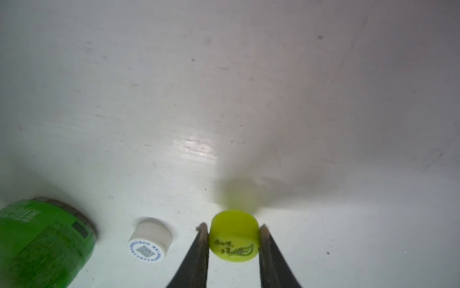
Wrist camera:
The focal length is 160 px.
<question>From the viewpoint of the camera, is the white cap seen at 149,239 to the right or left of the round yellow cap seen at 232,240?</question>
<answer>Left</answer>
<question>Is the white cap seen at 149,239 less than 5.5 centimeters wide from edge to edge? Write 1 for yes and 0 for no.</question>
<answer>1</answer>
